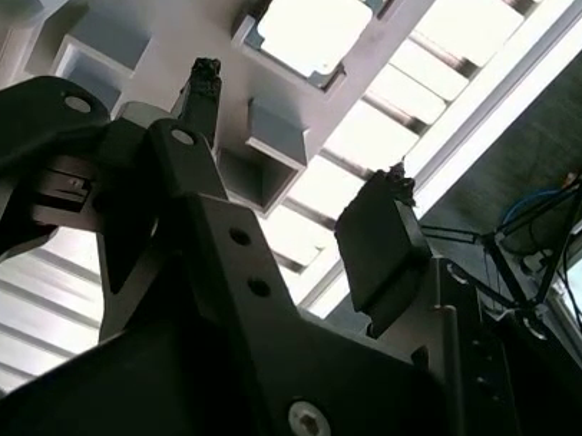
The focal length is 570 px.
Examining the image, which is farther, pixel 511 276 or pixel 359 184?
pixel 511 276

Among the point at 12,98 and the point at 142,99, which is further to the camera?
the point at 142,99

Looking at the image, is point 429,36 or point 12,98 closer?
point 12,98

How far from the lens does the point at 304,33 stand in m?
0.263

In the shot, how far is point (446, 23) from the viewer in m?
0.285

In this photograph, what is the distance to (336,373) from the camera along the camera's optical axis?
7.7 cm

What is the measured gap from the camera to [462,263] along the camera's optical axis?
4.518 feet

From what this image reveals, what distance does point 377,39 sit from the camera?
11.09 inches

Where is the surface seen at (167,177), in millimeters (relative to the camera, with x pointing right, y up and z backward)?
(-22, 7, -98)

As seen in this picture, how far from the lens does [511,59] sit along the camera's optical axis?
0.299 meters

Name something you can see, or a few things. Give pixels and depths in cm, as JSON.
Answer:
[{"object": "cpu", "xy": [317, 19], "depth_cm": 25.9}]

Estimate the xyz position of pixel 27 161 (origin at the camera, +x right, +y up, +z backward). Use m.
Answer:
(-0.043, 0.009, -0.090)

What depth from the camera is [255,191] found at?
0.992ft

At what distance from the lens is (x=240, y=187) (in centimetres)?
29.7

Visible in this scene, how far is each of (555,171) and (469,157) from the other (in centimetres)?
114.6

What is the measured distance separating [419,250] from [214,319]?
68 mm

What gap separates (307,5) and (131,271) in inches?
7.41

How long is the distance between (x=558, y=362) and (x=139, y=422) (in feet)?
0.266
